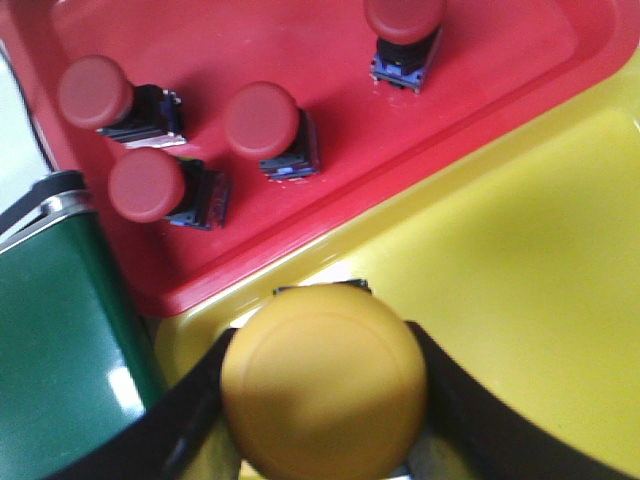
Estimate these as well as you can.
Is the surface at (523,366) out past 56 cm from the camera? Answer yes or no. no
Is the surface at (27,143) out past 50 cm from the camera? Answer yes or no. no
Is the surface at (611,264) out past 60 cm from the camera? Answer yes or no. no
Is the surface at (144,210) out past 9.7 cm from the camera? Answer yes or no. yes
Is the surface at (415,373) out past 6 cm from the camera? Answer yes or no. yes
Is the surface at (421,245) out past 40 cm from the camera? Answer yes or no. no
